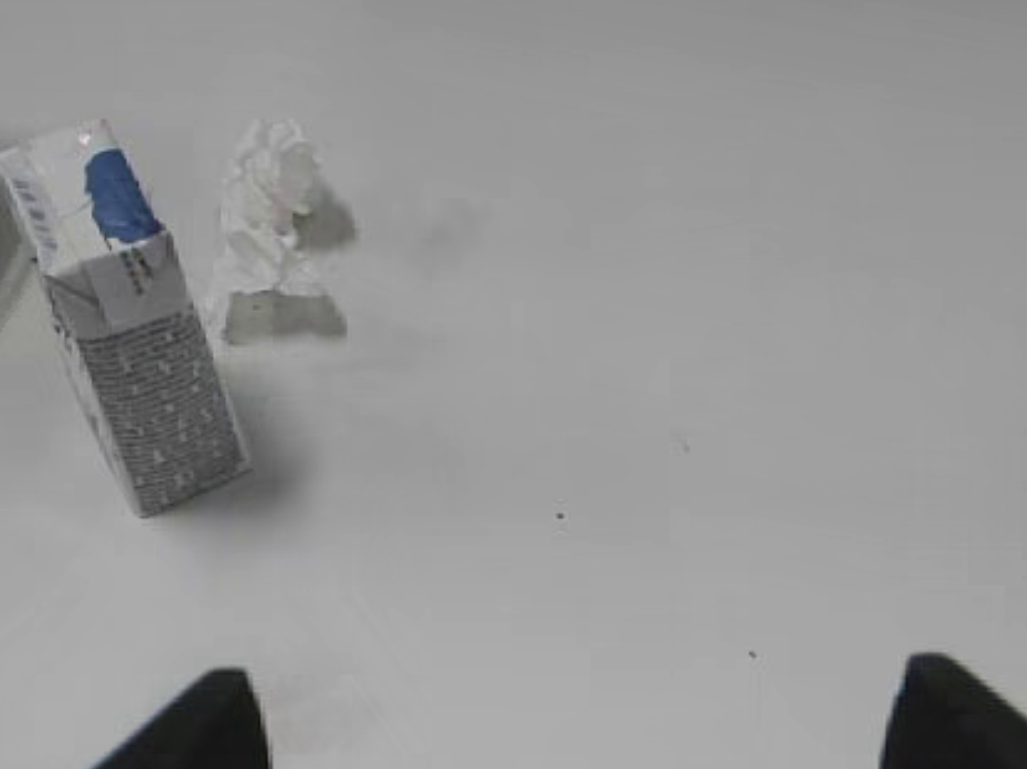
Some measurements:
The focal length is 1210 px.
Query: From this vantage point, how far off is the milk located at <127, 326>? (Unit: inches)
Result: 13.5 in or so.
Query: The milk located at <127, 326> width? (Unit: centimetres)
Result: That'd be about 3.6 cm.
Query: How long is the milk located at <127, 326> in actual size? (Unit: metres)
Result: 0.118 m end to end.
